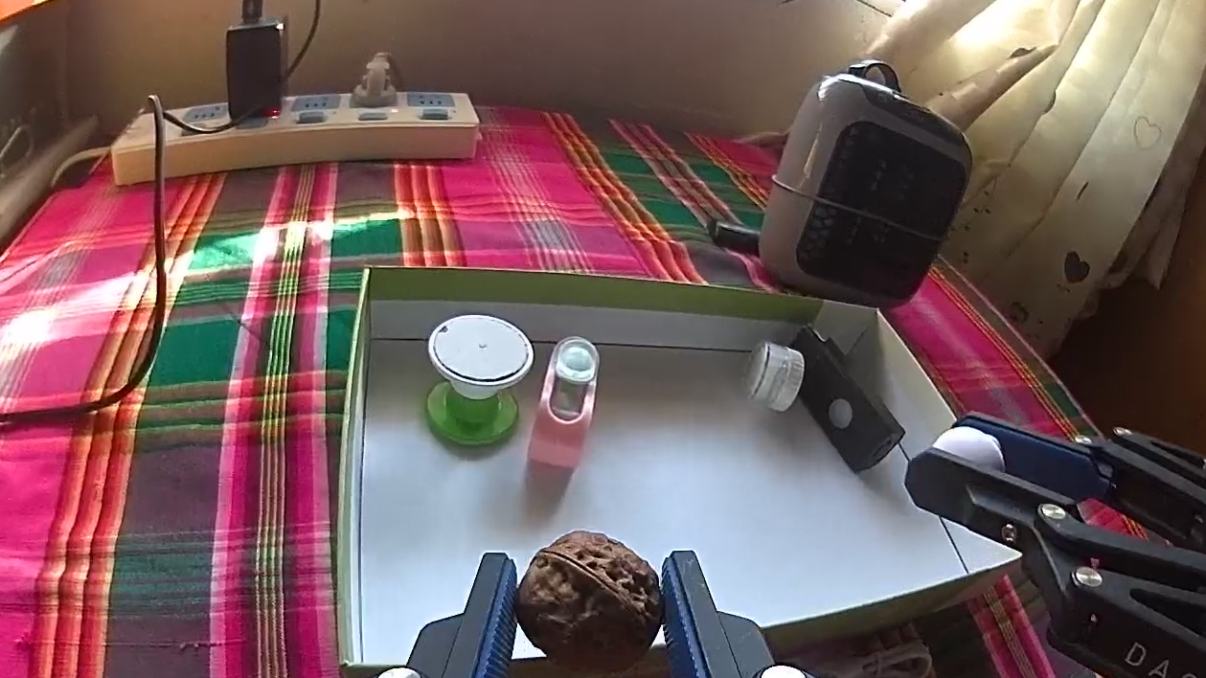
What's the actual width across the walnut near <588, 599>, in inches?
To grasp the walnut near <588, 599>, the gripper must open about 1.1 inches.

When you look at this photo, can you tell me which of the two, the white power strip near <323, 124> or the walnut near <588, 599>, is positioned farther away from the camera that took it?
Between the white power strip near <323, 124> and the walnut near <588, 599>, the one lying at greater depth is the white power strip.

